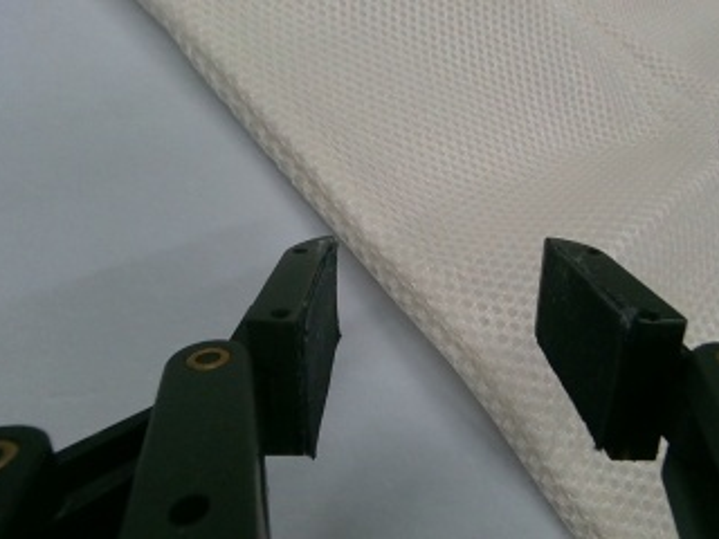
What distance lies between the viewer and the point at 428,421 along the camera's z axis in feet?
0.467

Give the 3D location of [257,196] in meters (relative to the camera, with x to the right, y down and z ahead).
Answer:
(-0.032, -0.023, 0.157)

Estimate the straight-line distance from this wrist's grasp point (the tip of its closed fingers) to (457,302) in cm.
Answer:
4.1

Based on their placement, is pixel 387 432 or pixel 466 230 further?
pixel 466 230

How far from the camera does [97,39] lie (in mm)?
164

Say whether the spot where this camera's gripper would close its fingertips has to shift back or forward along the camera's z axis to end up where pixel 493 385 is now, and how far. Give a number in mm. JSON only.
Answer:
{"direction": "forward", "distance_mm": 26}

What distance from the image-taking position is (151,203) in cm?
14.7

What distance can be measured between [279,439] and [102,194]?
10.1 centimetres

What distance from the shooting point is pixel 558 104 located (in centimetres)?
20.6

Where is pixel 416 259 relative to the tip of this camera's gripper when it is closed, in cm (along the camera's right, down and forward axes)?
(0.1, -0.5, 4.5)

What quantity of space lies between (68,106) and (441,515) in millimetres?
162

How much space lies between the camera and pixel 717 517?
0.195 ft

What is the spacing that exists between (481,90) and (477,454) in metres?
0.140

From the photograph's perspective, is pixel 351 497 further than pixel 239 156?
No

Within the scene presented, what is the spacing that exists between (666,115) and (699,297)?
9.4 centimetres

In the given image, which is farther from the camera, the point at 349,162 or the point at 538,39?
the point at 538,39

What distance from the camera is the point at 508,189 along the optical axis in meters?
0.181

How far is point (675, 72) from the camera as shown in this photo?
0.786 feet

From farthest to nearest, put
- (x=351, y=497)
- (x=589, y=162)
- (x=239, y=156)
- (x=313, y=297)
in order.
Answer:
(x=589, y=162) → (x=239, y=156) → (x=351, y=497) → (x=313, y=297)

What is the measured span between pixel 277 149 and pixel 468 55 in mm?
96

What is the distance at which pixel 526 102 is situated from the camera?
7.91 inches

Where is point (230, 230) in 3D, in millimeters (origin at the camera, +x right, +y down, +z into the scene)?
(-39, -12, 150)

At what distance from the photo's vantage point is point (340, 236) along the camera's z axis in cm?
15.7

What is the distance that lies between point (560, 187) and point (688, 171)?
0.240 feet

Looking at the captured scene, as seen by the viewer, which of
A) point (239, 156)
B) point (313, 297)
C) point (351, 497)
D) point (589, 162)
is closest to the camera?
point (313, 297)

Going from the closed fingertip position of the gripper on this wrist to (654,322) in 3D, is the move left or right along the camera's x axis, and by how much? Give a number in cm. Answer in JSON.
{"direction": "right", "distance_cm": 2.7}

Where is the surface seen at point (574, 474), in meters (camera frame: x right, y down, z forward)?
(0.060, 0.058, 0.133)
